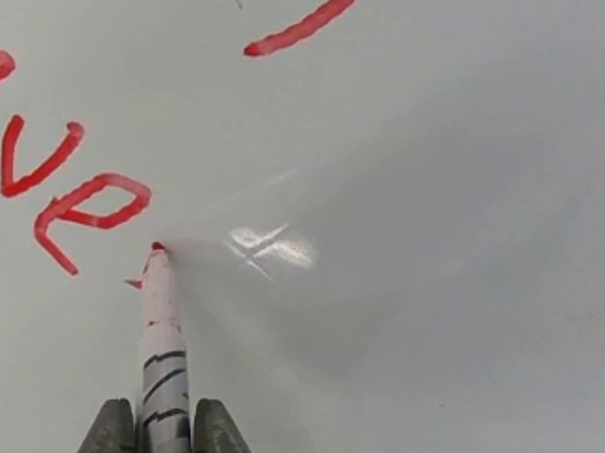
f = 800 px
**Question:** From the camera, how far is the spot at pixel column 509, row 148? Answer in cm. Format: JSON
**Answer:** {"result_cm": 16}

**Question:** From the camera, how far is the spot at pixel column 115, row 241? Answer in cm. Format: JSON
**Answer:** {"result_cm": 19}

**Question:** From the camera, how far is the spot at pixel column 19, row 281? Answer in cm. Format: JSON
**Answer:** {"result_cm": 20}

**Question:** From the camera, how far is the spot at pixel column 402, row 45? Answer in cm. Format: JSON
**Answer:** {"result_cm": 15}

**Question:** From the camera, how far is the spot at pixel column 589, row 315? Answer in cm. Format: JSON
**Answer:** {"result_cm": 17}

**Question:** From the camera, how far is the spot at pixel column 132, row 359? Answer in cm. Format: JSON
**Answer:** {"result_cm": 21}

